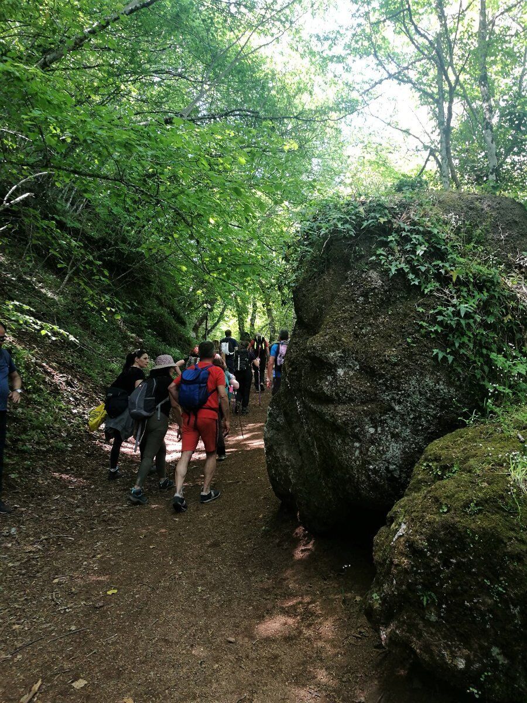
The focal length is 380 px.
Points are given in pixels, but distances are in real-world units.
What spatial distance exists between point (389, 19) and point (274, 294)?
8.66m

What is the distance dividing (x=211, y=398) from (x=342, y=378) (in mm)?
2522

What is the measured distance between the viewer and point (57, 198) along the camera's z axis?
11734 mm

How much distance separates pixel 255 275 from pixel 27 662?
7.02 m

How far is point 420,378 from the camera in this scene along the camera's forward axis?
3.51 m

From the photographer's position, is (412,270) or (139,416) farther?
(139,416)

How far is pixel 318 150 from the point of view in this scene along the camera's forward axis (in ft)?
52.1

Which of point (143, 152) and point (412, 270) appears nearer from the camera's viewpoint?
point (412, 270)

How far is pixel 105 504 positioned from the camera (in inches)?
234

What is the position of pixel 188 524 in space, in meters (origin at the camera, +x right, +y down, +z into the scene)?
(-1.05, 2.43, 5.34)

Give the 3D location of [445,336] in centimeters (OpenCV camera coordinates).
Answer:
(175, -14, 366)

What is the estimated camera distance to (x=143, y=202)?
6.89 metres

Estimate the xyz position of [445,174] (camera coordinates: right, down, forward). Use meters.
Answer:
(4.26, -4.13, 8.91)

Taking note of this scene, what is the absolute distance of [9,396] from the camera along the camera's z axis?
683cm

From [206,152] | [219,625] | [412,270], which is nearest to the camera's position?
[219,625]

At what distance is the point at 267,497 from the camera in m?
5.95

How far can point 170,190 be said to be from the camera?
6.34 meters

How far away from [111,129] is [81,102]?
5.80 ft

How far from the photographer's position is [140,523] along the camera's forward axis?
5426mm

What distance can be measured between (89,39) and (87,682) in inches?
367

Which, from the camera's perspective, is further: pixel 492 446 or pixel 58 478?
pixel 58 478

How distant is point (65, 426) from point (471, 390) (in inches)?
286

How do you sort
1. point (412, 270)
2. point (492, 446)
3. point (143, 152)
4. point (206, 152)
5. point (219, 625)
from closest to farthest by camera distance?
point (492, 446), point (219, 625), point (412, 270), point (143, 152), point (206, 152)
